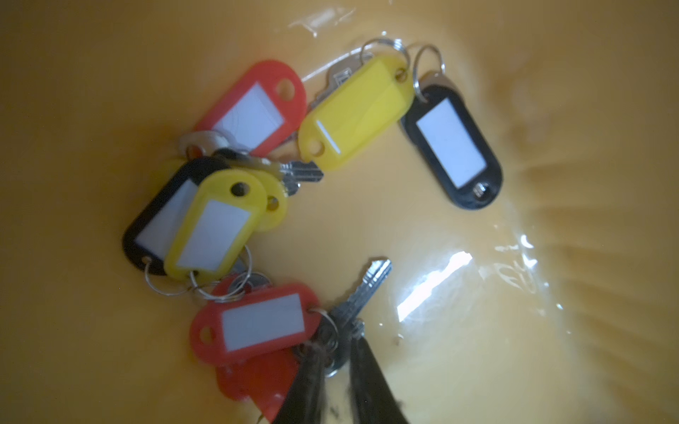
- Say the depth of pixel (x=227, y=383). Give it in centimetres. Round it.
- Around 9 centimetres.
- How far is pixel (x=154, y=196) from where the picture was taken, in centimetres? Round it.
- I'd estimate 9 centimetres.
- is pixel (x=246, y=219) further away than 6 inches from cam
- no
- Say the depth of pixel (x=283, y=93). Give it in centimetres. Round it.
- Roughly 8 centimetres.
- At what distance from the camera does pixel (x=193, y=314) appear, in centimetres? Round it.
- The camera is 9 centimetres from pixel (x=193, y=314).
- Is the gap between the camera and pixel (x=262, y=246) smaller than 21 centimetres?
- yes
